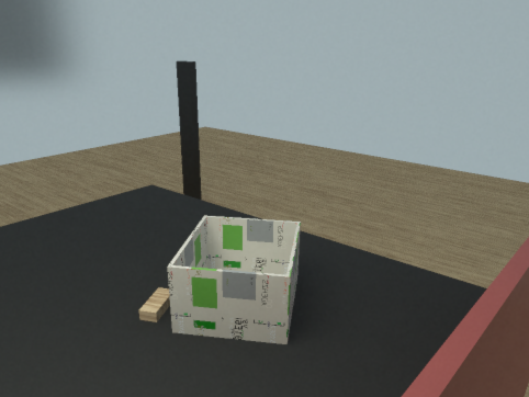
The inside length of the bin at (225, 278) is 263 millimetres.
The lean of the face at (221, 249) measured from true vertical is 0 degrees.
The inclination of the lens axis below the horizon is 19 degrees.
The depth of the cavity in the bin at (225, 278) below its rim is 143 millimetres.
